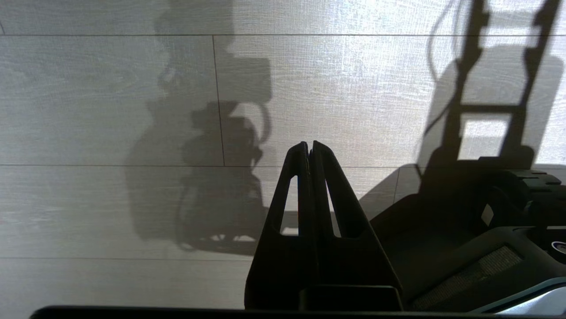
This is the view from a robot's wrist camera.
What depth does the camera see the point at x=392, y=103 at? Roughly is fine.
Somewhere near 42 centimeters.
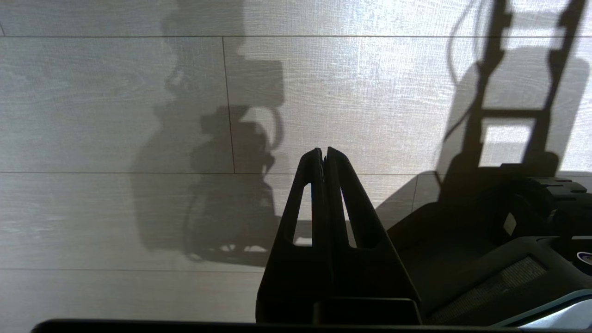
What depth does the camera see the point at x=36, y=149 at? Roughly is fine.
Somewhere near 46 centimeters.
